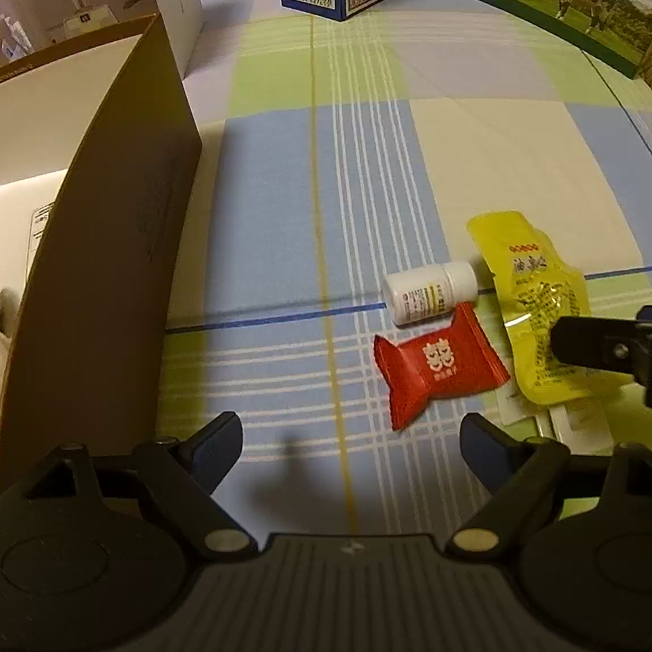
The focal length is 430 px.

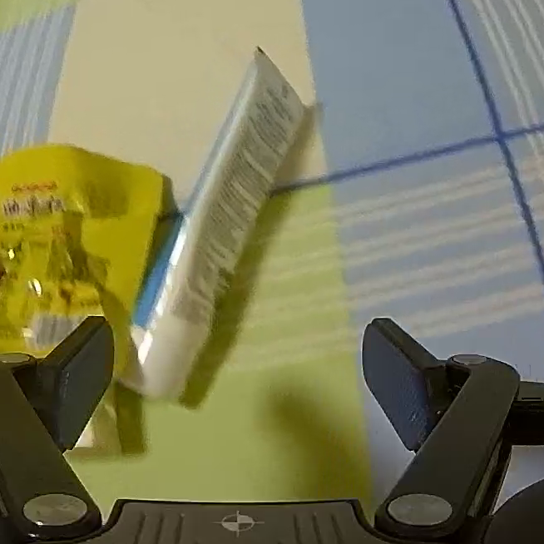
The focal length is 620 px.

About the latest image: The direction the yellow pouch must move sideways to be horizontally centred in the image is right.
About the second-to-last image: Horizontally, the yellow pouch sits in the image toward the right.
